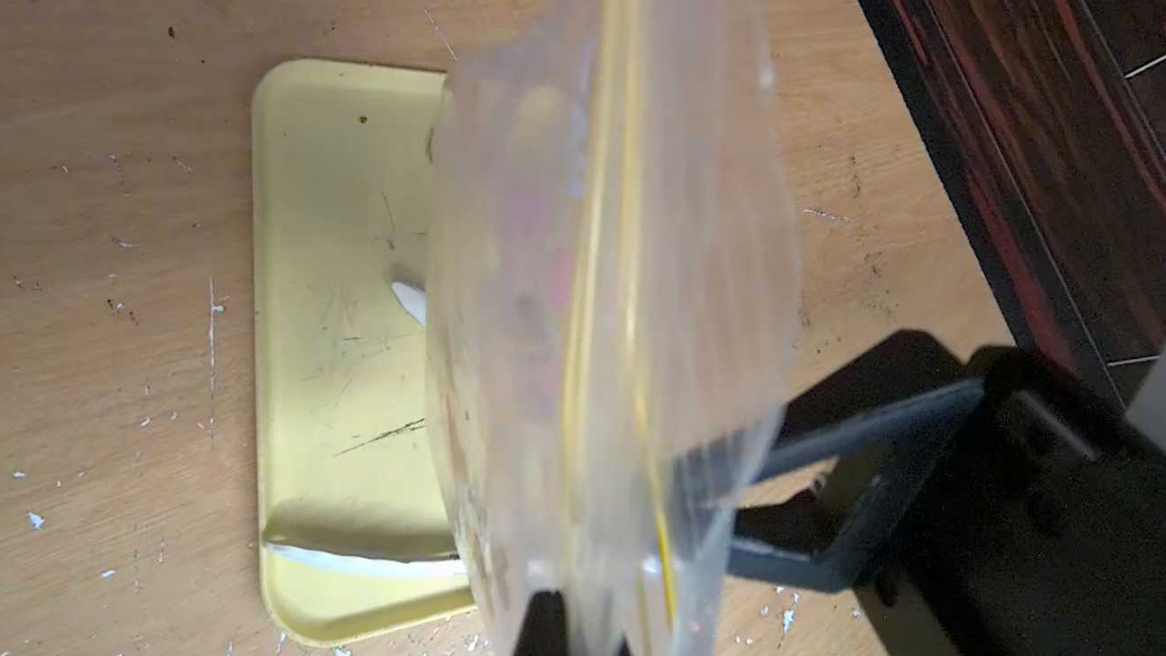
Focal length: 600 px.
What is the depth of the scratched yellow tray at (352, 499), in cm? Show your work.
Real span ≈ 31.4 cm
Opposite edges: (337, 63), (368, 634)
Span in pixels = √((368 - 337)² + (634 - 63)²) = 572 px
Distance = focal length × real span / span in pixels = 600 × 31.4 / 572 = 32.9 cm
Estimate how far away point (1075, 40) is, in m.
0.525
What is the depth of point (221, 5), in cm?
37.1
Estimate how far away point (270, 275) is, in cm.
33.5
